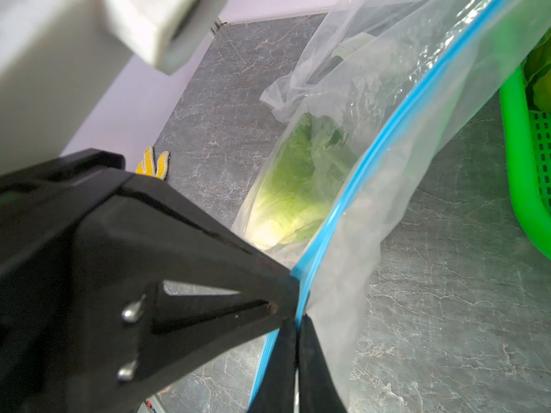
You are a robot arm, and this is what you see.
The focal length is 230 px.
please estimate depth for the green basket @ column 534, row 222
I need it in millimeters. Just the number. 142
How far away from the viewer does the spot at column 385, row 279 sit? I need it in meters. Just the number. 0.260
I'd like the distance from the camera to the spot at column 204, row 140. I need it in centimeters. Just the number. 51.3
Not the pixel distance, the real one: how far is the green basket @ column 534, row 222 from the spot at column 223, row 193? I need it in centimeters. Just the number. 39.8
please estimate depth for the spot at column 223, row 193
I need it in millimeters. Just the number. 434
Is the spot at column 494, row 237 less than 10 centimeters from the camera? no
